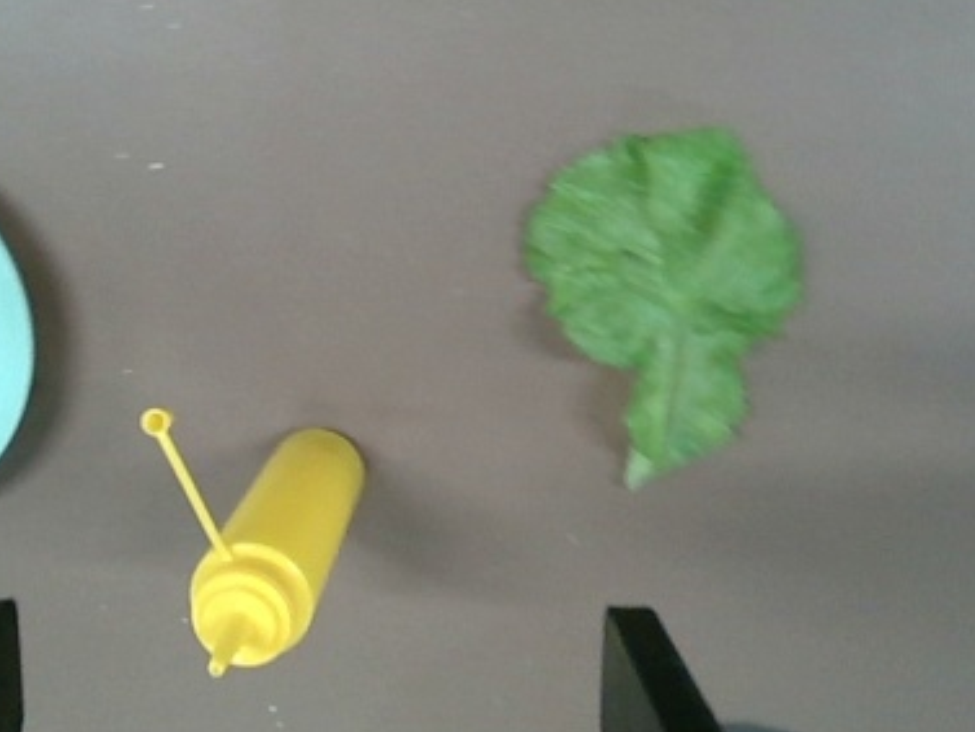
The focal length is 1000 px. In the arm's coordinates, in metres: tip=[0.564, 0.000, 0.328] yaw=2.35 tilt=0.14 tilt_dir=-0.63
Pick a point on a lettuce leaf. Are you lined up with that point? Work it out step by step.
Lettuce leaf: pixel (658, 247)
Spot straight below the gripper: (449, 295)
Gap right in the image ≈ 0.096 m
Gap up in the image ≈ 0.026 m
Image right, in the arm's axes = (cos(yaw), sin(yaw)) = (cos(2.35), sin(2.35)) = (-0.703, 0.711)
Image up, in the arm's axes = (-sin(yaw), cos(yaw)) = (-0.711, -0.703)
Move = gap right × image right + gap up × image up = 0.096 × (-0.703, 0.711) + 0.026 × (-0.711, -0.703) = (-0.086, 0.050) m
Goal = tip + move = (0.564, 0.000) + (-0.086, 0.050) = (0.478, 0.050) m
Distance to move = √((-0.086)² + 0.050²) = 0.099 m
Lined up (within 0.02 m)? 0.099 ≥ 0.02, so no
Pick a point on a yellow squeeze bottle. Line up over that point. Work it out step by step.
Yellow squeeze bottle: pixel (257, 585)
Spot straight below the gripper: (449, 295)
Gap right in the image ≈ -0.060 m
Gap up in the image ≈ -0.082 m
Image right, in the arm's axes = (cos(yaw), sin(yaw)) = (cos(2.35), sin(2.35)) = (-0.703, 0.711)
Image up, in the arm's axes = (-sin(yaw), cos(yaw)) = (-0.711, -0.703)
Move = gap right × image right + gap up × image up = -0.060 × (-0.703, 0.711) + (-0.082) × (-0.711, -0.703) = (0.100, 0.015) m
Goal = tip + move = (0.564, 0.000) + (0.100, 0.015) = (0.664, 0.015) m
Distance to move = √(0.100² + 0.015²) = 0.101 m
Already lined up (within 0.02 m)? 0.101 ≥ 0.02, so no
